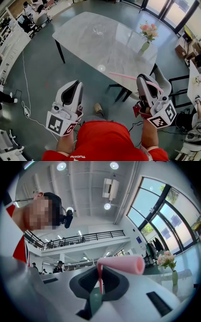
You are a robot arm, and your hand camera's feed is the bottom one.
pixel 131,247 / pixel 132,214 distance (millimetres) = 2870
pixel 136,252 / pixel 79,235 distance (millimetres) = 4750
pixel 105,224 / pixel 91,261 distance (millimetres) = 3810
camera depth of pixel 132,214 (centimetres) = 328.8
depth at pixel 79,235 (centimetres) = 362.8
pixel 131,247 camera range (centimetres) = 367.8
